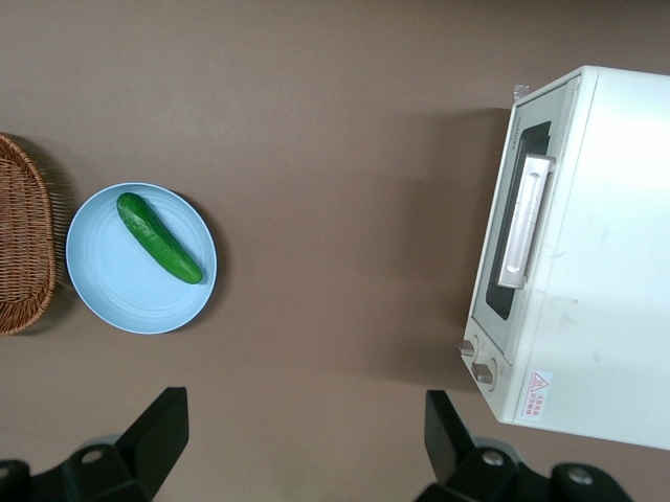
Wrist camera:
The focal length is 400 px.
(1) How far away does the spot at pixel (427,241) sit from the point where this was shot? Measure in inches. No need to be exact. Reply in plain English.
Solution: Seen from the camera, the spot at pixel (427,241) lies at a depth of 23 inches.
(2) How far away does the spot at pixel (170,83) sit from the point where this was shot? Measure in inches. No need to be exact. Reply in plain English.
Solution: Seen from the camera, the spot at pixel (170,83) lies at a depth of 22 inches.
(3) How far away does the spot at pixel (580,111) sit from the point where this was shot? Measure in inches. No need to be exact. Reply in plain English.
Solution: Seen from the camera, the spot at pixel (580,111) lies at a depth of 14 inches.
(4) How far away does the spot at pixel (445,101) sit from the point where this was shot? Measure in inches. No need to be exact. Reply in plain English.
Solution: Seen from the camera, the spot at pixel (445,101) lies at a depth of 22 inches.
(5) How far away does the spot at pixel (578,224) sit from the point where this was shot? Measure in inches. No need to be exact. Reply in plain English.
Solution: Seen from the camera, the spot at pixel (578,224) lies at a depth of 15 inches.
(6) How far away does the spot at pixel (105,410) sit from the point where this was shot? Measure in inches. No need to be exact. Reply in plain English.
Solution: Seen from the camera, the spot at pixel (105,410) lies at a depth of 26 inches.
